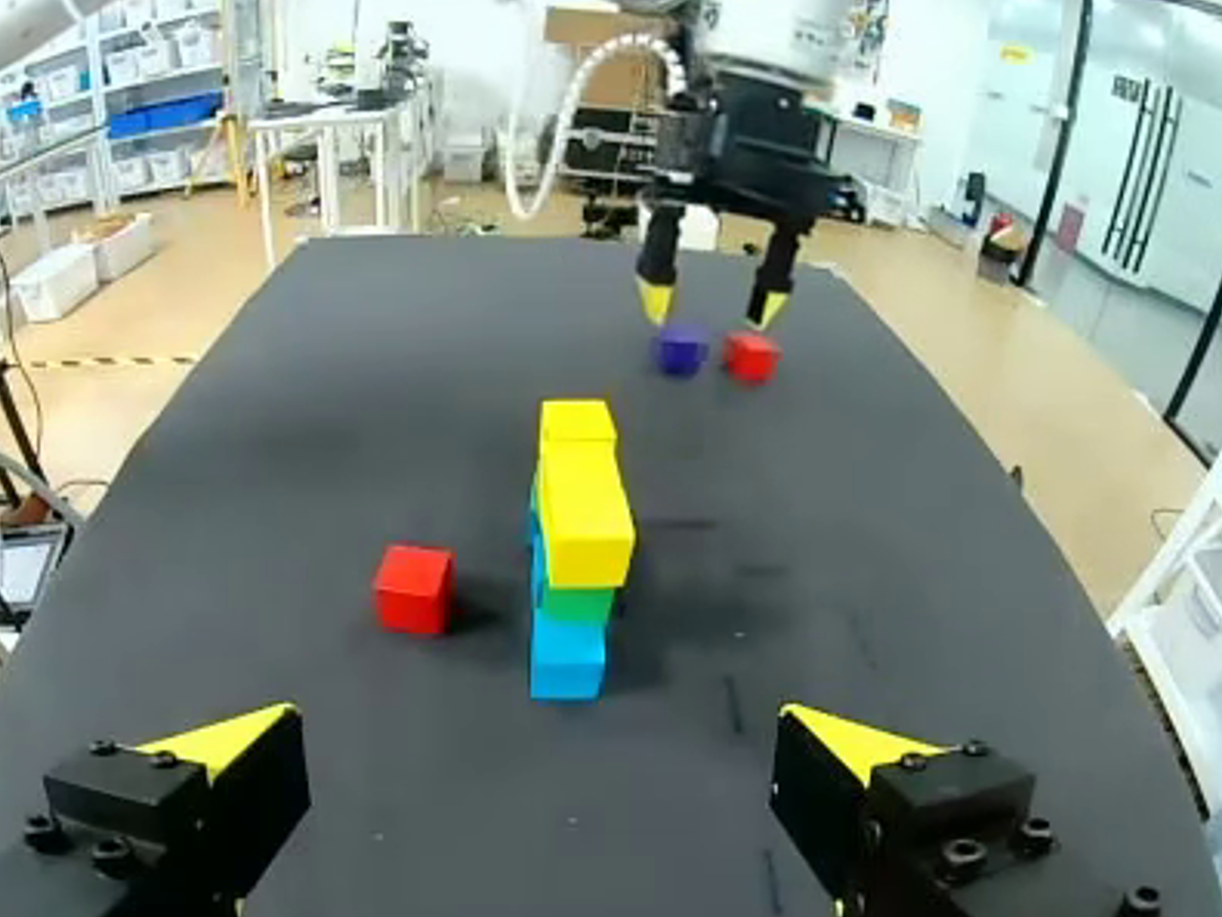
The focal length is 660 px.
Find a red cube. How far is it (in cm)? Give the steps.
Location: (415, 578)
Edge pixels: (408, 630), (416, 547)
Span in the image = sqrt((416 - 408)^2 + (630 - 547)^2) = 83 px
Real span: about 4.0 cm
Depth = focal length * real span / span in the image = 660 * 4.0 / 83 = 31.8 cm
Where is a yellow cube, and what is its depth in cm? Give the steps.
Location: (581, 495)
Edge pixels: (541, 515), (631, 515)
Span in the image = 631 - 541 = 90 px
Real span: about 3.4 cm
Depth = focal length * real span / span in the image = 660 * 3.4 / 90 = 24.9 cm
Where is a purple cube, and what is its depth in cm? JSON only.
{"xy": [677, 347], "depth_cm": 50.7}
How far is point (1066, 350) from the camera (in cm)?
282.5
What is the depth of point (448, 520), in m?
0.371
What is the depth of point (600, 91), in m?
3.268
